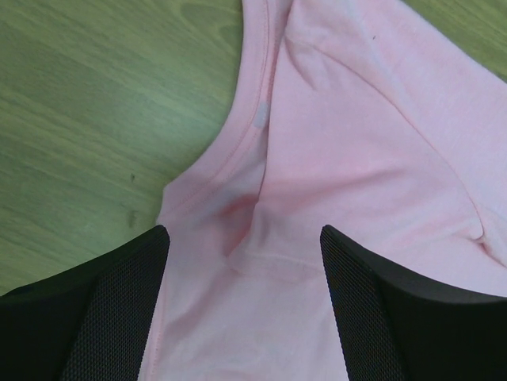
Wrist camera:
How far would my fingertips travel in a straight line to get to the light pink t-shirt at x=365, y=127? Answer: Close to 12.1 cm.
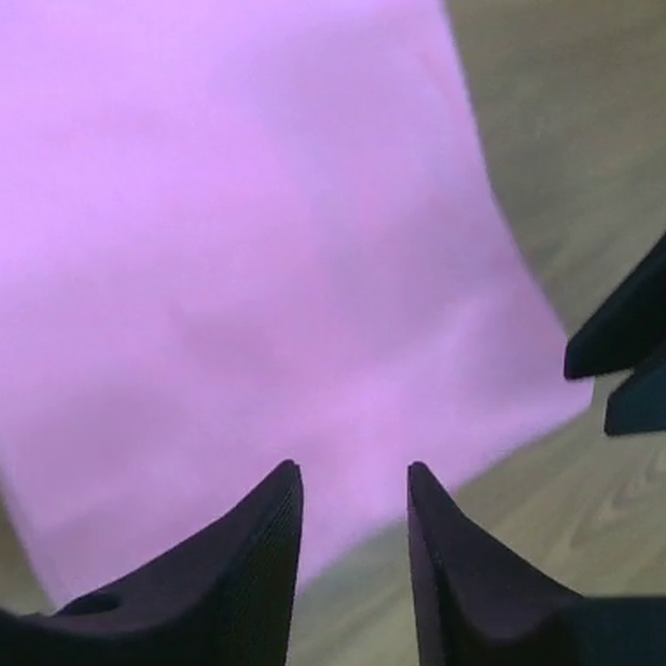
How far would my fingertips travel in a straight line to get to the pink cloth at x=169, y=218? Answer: Close to 11.5 cm.
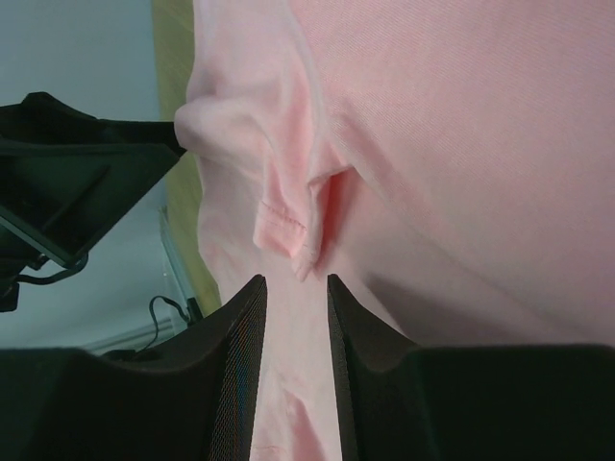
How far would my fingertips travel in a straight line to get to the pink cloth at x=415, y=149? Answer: Close to 6.8 cm.
